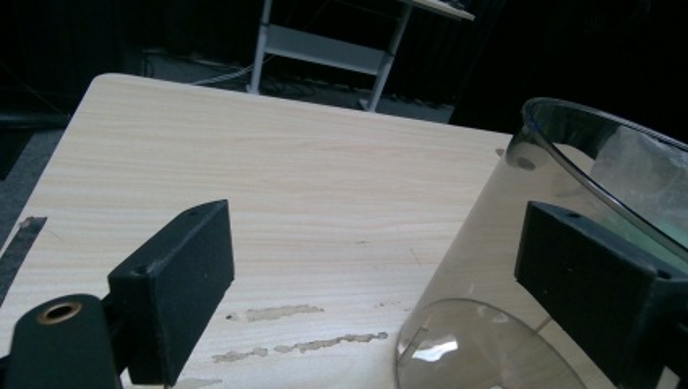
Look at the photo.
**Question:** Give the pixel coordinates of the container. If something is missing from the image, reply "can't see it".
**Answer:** (479, 258)

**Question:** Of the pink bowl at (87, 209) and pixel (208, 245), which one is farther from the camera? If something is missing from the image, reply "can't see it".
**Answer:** can't see it

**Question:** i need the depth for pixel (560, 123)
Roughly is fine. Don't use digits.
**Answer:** one hundred eighty millimetres

